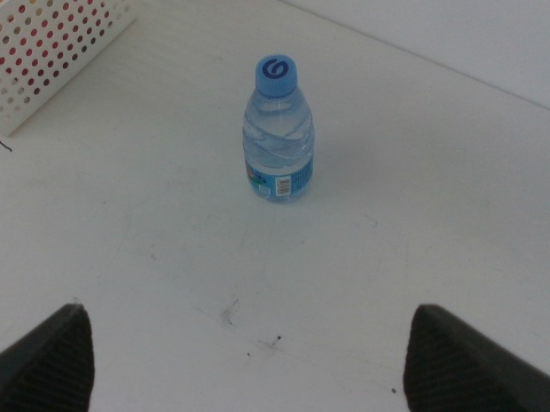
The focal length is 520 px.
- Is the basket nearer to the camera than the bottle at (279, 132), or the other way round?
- Should be the bottle.
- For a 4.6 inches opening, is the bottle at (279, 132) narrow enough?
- Yes
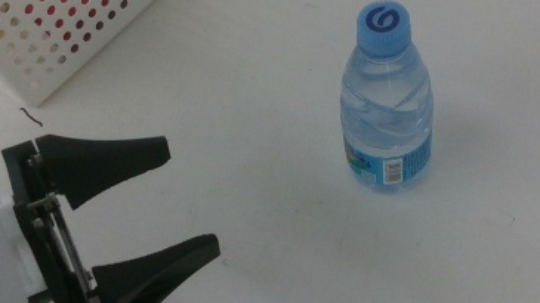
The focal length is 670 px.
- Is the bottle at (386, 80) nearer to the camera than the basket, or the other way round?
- Should be the bottle.
